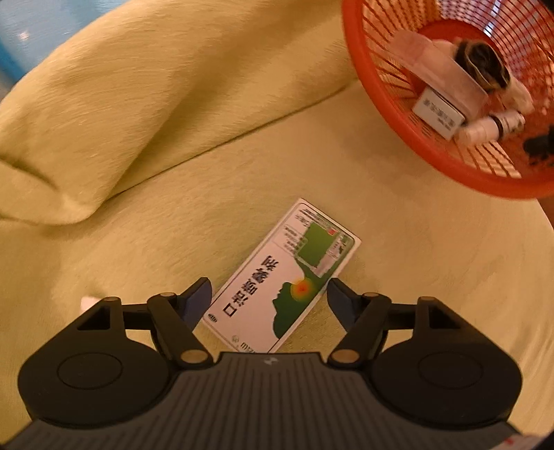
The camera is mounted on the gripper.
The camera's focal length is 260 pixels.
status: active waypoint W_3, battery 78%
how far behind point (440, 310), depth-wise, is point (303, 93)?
about 174mm
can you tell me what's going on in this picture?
a black two-fingered gripper is positioned over a small printed box on a tan surface, with a red-orange basket of items at the upper right and a yellowish cloth at the upper left.
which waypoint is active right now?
the active waypoint is W_3.
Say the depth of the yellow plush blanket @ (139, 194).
about 248mm
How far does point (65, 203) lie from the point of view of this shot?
about 195mm
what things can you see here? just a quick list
small printed box, red-orange basket with items, yellowish cloth, black gripper fingers
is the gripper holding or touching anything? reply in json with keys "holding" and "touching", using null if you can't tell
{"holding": null, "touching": null}
